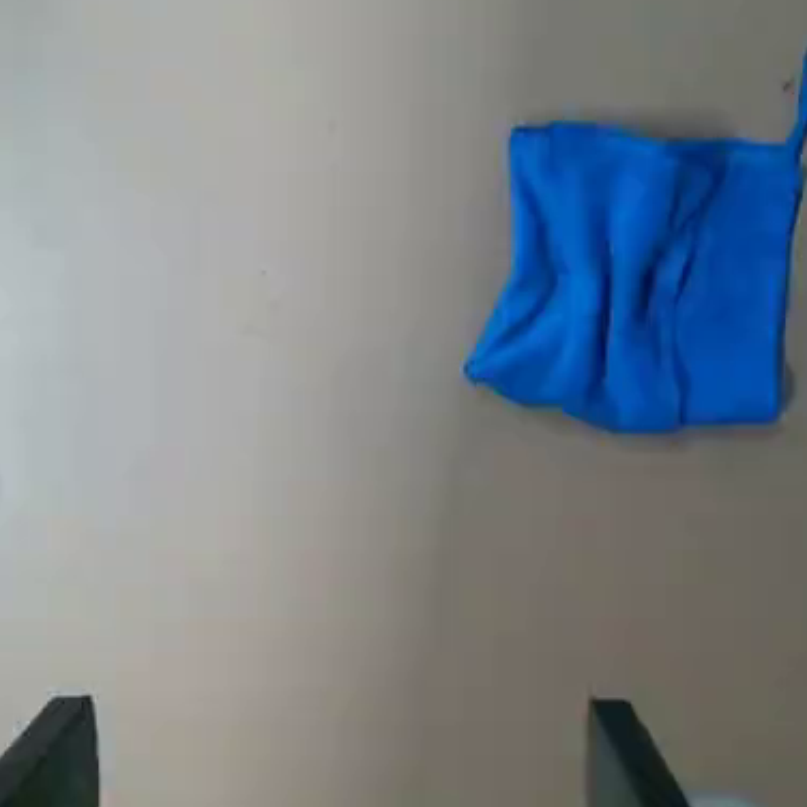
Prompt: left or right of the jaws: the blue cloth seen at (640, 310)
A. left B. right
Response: B.

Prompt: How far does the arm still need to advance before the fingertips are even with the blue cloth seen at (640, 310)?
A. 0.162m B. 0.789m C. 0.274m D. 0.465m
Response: C.

